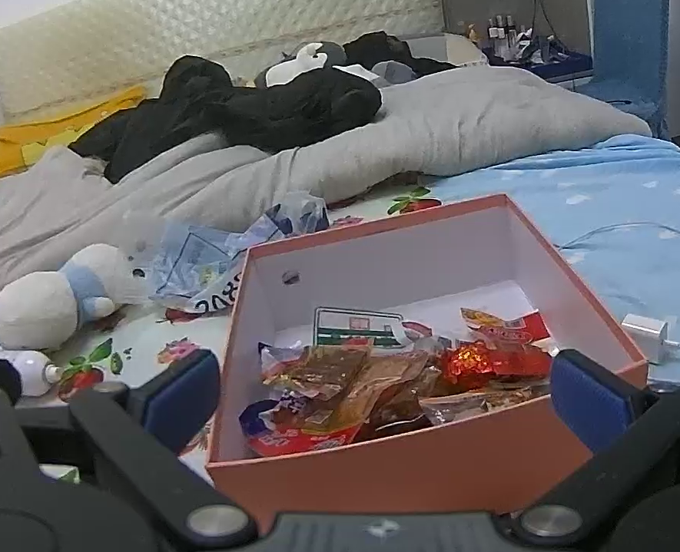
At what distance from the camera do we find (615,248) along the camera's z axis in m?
0.685

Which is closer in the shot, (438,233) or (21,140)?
(438,233)

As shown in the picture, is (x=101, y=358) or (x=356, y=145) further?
(x=356, y=145)

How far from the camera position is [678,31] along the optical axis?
6.093 ft

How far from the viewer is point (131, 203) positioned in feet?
3.054

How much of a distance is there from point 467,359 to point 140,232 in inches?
21.43

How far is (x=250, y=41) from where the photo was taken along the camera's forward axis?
2027mm

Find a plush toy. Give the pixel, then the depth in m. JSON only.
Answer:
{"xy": [48, 303], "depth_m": 0.701}

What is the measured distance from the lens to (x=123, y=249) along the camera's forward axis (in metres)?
0.815

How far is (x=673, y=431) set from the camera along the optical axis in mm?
72

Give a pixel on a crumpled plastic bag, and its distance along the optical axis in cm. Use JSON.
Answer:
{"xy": [224, 261], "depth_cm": 81.6}

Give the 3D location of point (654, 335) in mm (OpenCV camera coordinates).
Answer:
(299, 63, 488)

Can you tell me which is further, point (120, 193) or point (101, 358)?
point (120, 193)

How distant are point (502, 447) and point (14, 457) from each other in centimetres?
33.8

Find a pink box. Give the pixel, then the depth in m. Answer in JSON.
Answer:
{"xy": [378, 476], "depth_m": 0.361}

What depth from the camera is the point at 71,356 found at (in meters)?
0.738

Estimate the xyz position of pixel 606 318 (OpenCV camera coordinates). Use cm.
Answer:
(20.3, 3.6, 40.3)

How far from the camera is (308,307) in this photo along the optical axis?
691mm

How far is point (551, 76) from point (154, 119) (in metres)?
1.390

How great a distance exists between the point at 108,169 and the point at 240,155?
1.230 feet
